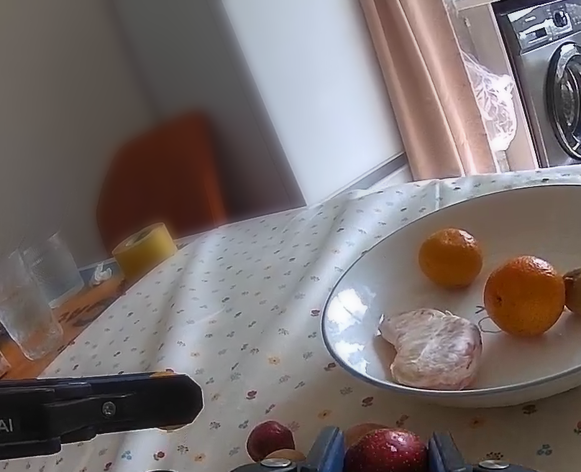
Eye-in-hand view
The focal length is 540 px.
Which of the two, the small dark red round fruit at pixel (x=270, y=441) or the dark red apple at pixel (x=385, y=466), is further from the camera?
the small dark red round fruit
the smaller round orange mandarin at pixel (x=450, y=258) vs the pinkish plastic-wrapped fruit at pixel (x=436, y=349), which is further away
the smaller round orange mandarin
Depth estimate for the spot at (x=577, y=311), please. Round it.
~25 cm
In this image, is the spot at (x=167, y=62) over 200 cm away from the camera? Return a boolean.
false
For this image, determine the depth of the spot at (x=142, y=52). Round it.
~142 cm
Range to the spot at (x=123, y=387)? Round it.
~17 cm
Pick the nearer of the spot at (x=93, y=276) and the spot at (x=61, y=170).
the spot at (x=93, y=276)
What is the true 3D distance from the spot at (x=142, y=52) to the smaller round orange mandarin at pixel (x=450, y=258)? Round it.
~133 cm
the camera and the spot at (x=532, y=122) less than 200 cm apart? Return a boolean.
true
